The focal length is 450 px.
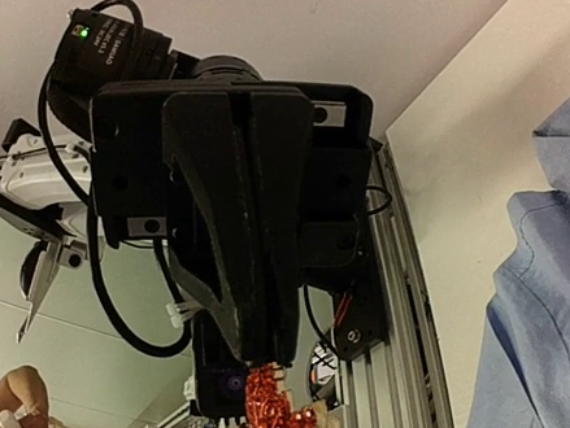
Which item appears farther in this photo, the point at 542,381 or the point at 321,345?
the point at 321,345

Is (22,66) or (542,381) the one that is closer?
(542,381)

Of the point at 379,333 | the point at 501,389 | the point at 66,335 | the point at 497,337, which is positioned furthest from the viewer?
the point at 66,335

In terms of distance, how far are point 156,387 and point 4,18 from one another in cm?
176.1

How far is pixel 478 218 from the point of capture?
0.37 meters

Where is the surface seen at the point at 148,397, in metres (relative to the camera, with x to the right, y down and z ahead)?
(-0.648, 0.856, 1.913)

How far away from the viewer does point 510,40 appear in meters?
0.40

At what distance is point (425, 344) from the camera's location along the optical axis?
37.3 cm

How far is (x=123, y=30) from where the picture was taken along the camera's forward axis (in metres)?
0.20

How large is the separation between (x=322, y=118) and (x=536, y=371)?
22.7 cm

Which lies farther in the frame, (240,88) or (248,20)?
(248,20)

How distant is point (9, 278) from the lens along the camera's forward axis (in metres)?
1.30

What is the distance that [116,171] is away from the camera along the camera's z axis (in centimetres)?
14.8

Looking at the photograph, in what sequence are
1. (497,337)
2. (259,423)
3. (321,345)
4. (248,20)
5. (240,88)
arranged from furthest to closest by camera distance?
(321,345)
(248,20)
(497,337)
(240,88)
(259,423)

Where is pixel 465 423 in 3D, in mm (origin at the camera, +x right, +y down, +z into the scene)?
(140, 160, 299)

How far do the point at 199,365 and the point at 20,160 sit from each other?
301 mm

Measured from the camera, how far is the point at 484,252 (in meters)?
0.35

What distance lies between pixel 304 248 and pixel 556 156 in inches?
9.19

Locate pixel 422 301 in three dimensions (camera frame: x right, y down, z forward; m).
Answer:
(0.128, 0.080, 0.397)

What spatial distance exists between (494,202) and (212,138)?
1.028ft

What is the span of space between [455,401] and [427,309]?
0.09 metres

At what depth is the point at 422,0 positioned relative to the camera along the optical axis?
1.440ft

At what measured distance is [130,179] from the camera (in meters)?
0.15
